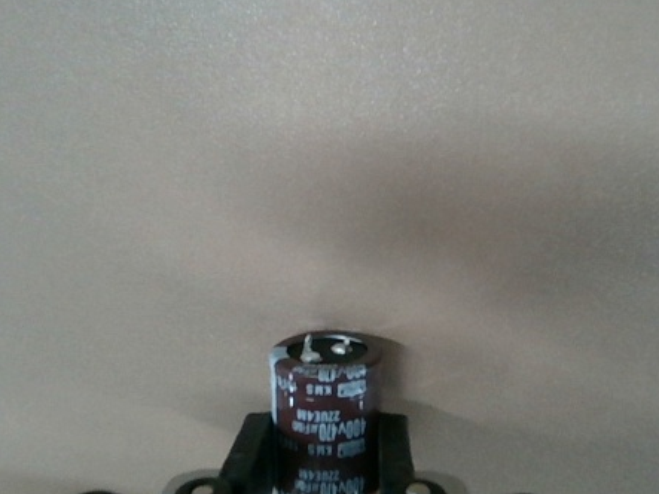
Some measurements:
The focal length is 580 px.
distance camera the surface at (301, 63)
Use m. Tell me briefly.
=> Roughly 0.154 metres from the viewpoint.
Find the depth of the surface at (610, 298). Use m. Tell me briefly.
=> Close to 0.149 metres.
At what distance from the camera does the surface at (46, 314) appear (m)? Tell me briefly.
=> 0.187 metres, roughly.
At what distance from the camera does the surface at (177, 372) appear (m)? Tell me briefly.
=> 0.181 metres, roughly.
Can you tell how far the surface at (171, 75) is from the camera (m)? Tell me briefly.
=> About 0.162 metres.
